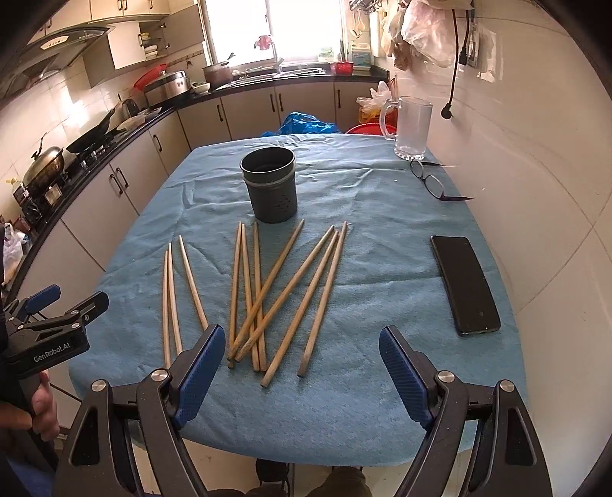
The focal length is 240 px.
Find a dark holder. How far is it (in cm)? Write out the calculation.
Location: (260, 164)
Edges: (246, 186), (294, 183)
Size in pixels = √((294 - 246)² + (186 - 183)²) = 48 px
Actual size ≈ 7.1 cm
Depth = focal length · actual size / size in pixels = 240 · 7.1 / 48 = 35.5 cm
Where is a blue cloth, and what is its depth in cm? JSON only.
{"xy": [345, 414], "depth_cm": 19.5}
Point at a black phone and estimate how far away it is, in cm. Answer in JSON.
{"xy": [472, 304], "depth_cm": 24.3}
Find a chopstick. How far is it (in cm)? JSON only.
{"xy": [309, 294], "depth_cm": 28.2}
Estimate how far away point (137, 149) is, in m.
0.948
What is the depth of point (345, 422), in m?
0.190
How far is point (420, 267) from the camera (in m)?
0.298
